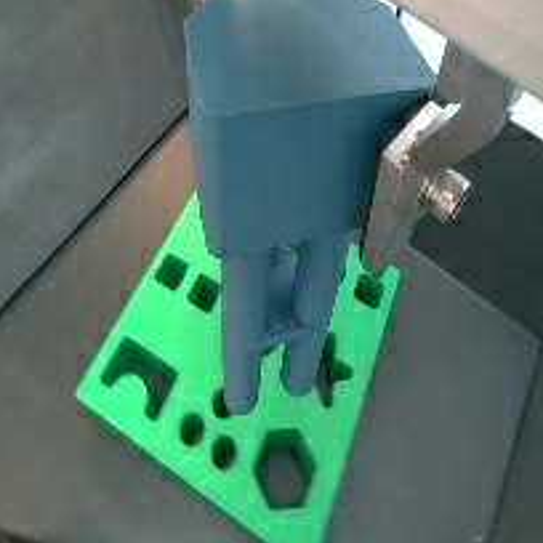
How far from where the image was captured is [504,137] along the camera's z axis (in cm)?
38.3

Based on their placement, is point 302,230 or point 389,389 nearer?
point 302,230

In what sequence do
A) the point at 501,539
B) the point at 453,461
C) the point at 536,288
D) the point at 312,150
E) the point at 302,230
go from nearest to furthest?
1. the point at 312,150
2. the point at 302,230
3. the point at 501,539
4. the point at 453,461
5. the point at 536,288

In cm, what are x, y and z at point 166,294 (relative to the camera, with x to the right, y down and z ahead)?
(-10.3, 1.6, 41.1)

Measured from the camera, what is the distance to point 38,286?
18.32 inches

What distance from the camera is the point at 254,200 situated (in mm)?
137

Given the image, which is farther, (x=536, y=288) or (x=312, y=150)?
(x=536, y=288)

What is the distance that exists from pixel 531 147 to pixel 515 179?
0.03 metres

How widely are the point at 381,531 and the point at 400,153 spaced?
0.34m

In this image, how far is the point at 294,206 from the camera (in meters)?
0.14

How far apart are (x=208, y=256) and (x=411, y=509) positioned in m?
0.27

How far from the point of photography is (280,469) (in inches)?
15.52

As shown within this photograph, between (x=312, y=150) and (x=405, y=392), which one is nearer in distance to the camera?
(x=312, y=150)

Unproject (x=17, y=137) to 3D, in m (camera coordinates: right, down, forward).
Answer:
(-0.279, -0.111, 0.455)

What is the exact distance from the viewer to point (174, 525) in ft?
1.24

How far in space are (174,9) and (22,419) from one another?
1.359ft

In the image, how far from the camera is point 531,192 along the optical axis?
0.39m

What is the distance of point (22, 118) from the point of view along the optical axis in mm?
458

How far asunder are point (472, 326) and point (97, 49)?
1.665 ft

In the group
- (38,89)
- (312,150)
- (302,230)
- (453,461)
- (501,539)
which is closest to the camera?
(312,150)

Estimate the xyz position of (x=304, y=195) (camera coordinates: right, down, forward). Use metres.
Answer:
(0.011, -0.019, 0.138)

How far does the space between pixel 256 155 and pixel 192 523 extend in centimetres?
32.7

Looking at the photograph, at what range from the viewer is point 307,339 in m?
0.21
